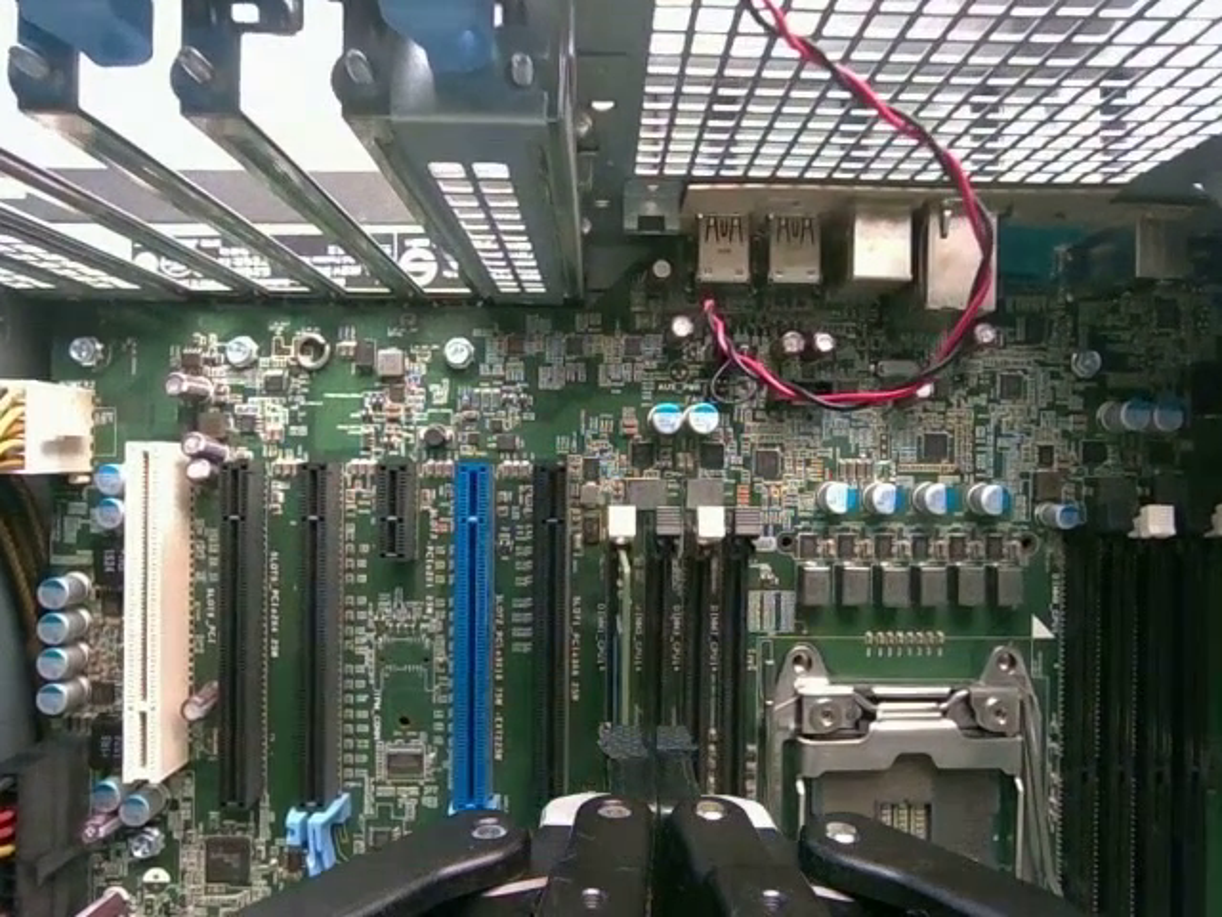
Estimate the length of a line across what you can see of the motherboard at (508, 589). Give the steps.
Physical span ≈ 27.4 cm
Edge pixels: (44, 606), (1063, 569)
Span in pixels = √((1063 - 44)² + (606 - 569)²) = 1020 px
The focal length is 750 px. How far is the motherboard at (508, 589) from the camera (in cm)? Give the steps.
Depth = focal length · physical span / span in pixels = 750 · 27.4 / 1020 = 20.1 cm
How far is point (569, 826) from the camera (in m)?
0.097
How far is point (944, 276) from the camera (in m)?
0.177
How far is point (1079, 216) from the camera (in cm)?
18.4
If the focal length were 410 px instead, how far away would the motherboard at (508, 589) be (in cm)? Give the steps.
Depth = focal length · physical span / span in pixels = 410 · 27.4 / 1020 = 11.0 cm
